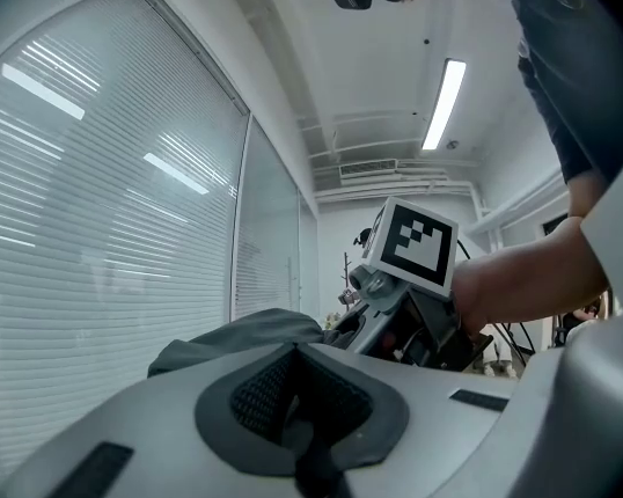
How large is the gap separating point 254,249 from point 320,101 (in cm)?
196.2

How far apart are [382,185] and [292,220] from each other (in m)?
1.674

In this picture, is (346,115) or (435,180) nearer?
(346,115)

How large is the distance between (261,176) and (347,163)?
6.383ft

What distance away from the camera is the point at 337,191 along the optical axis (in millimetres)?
2607

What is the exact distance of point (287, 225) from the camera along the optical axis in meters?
1.513

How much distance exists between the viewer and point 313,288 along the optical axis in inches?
86.09

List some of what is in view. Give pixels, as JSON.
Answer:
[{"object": "cloth", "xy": [231, 341]}]

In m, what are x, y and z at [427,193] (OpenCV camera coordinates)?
(1.951, -0.927, 2.626)

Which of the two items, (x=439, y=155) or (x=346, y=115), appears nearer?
(x=346, y=115)

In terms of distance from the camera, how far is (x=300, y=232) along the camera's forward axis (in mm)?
1863

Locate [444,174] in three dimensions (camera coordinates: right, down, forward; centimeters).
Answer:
(215.2, -121.5, 239.8)

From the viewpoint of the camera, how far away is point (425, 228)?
0.123 metres

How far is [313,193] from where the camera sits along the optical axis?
2572 millimetres

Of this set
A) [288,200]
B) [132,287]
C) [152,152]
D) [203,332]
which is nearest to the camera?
[132,287]

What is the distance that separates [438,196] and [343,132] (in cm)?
193.0

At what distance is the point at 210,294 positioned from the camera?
0.641m

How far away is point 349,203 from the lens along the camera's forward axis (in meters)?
2.853
